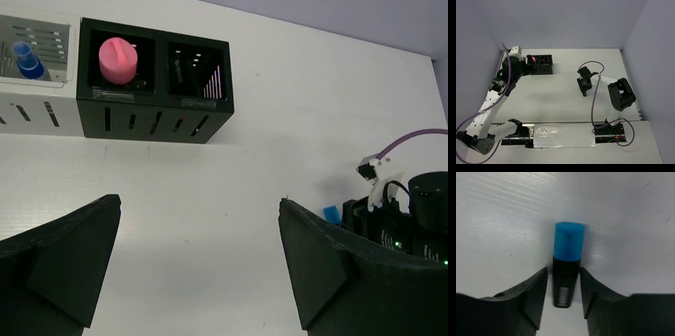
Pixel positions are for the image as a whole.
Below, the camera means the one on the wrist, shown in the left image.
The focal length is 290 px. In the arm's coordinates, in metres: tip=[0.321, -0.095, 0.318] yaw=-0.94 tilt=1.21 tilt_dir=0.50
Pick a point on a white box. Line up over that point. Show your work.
White box: at (16, 112)
Where the gripper would land: (135, 241)
Error right in the picture ≈ -0.160 m
Error up in the picture ≈ 0.138 m
Picture right, in the arm's axes = (cos(yaw), sin(yaw)) = (cos(-0.94), sin(-0.94)) = (0.590, -0.808)
Picture up, in the arm's axes = (-sin(yaw), cos(yaw)) = (0.808, 0.590)
Move = error right * picture right + error up * picture up = -0.160 * (0.590, -0.808) + 0.138 * (0.808, 0.590) = (0.017, 0.211) m
New position = tip + move = (0.321, -0.095) + (0.017, 0.211) = (0.338, 0.116) m
Length of the move = sqrt(0.017^2 + 0.211^2) = 0.212 m
Lined up already (within 0.02 m)? 0.212 >= 0.02, so no
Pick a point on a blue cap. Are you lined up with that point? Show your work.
Blue cap: at (27, 61)
Where the gripper would land: (135, 241)
Error right in the picture ≈ -0.139 m
Error up in the picture ≈ 0.164 m
Picture right, in the arm's axes = (cos(yaw), sin(yaw)) = (cos(-0.94), sin(-0.94)) = (0.590, -0.808)
Picture up, in the arm's axes = (-sin(yaw), cos(yaw)) = (0.808, 0.590)
Move = error right * picture right + error up * picture up = -0.139 * (0.590, -0.808) + 0.164 * (0.808, 0.590) = (0.051, 0.209) m
New position = tip + move = (0.321, -0.095) + (0.051, 0.209) = (0.372, 0.114) m
Length of the move = sqrt(0.051^2 + 0.209^2) = 0.215 m
Lined up (within 0.02 m)? 0.215 >= 0.02, so no
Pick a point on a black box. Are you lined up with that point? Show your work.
Black box: at (131, 123)
Where the gripper would land: (135, 241)
Error right in the picture ≈ -0.026 m
Error up in the picture ≈ 0.149 m
Picture right, in the arm's axes = (cos(yaw), sin(yaw)) = (cos(-0.94), sin(-0.94)) = (0.590, -0.808)
Picture up, in the arm's axes = (-sin(yaw), cos(yaw)) = (0.808, 0.590)
Move = error right * picture right + error up * picture up = -0.026 * (0.590, -0.808) + 0.149 * (0.808, 0.590) = (0.105, 0.109) m
New position = tip + move = (0.321, -0.095) + (0.105, 0.109) = (0.426, 0.014) m
Length of the move = sqrt(0.105^2 + 0.109^2) = 0.151 m
Lined up (within 0.02 m)? 0.151 >= 0.02, so no
